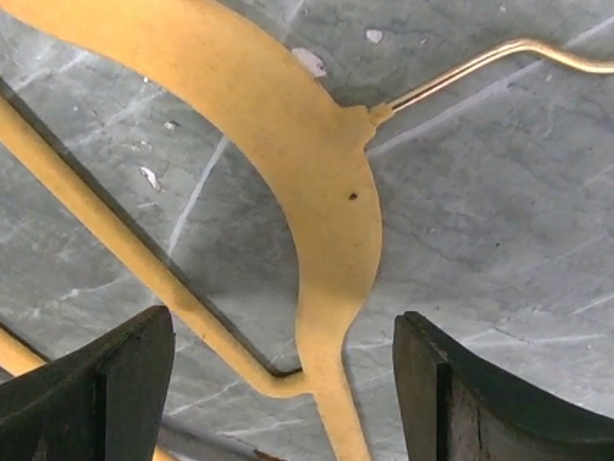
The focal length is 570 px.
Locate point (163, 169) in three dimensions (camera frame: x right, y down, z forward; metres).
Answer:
(-0.034, -0.015, 0.136)

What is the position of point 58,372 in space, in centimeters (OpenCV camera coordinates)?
(-4.3, 2.4, 9.6)

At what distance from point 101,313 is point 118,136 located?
0.062 metres

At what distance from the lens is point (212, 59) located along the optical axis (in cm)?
11.5

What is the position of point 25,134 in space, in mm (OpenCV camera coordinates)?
(-64, -22, 128)

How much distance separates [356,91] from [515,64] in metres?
0.033

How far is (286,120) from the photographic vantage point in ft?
0.405

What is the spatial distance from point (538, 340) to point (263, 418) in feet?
0.318

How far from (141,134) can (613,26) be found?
0.333 feet

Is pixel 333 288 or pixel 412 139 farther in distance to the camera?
pixel 333 288

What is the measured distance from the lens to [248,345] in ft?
0.574

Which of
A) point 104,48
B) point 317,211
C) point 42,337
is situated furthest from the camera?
point 42,337

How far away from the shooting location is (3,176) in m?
0.138

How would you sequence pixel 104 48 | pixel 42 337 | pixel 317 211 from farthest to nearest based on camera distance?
pixel 42 337, pixel 317 211, pixel 104 48

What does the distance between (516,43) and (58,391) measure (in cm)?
10.4

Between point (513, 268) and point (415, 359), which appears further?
point (513, 268)

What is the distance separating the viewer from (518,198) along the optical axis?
5.44 inches

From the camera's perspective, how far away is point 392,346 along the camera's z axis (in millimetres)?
160

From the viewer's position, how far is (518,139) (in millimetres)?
128

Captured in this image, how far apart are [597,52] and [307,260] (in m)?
0.081

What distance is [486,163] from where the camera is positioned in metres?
0.133

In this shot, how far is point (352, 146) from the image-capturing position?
12.7 centimetres
